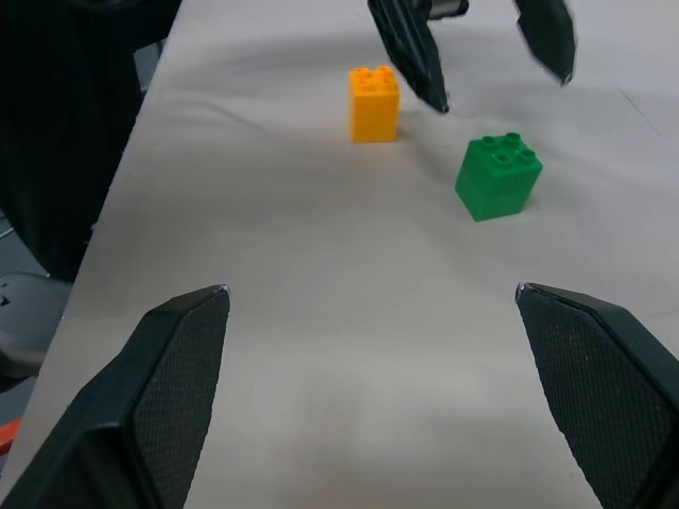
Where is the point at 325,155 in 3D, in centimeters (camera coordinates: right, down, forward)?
(-0.6, -6.6, 28.0)

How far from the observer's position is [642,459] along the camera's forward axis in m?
0.062

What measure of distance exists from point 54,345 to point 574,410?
206 millimetres

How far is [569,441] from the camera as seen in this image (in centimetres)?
8.2

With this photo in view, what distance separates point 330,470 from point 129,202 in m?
0.188

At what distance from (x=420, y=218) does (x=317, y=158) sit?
0.270 ft

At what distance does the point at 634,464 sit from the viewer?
0.064m

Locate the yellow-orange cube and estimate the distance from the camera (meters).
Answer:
(375, 103), 0.267 meters

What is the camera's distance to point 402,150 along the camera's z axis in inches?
11.22

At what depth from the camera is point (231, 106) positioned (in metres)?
0.315

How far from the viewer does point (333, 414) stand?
6.58 inches

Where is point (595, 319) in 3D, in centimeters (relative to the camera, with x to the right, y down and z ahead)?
(4.7, 1.2, 7.5)

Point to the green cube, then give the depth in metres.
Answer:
[500,176], 0.221 metres

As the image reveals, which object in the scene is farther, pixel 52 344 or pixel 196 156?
pixel 196 156

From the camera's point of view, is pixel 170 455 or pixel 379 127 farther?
pixel 379 127

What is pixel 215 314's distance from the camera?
0.090 m

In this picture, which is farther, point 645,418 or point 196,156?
point 196,156

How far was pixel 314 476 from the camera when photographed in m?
0.152

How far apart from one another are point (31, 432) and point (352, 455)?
128 millimetres
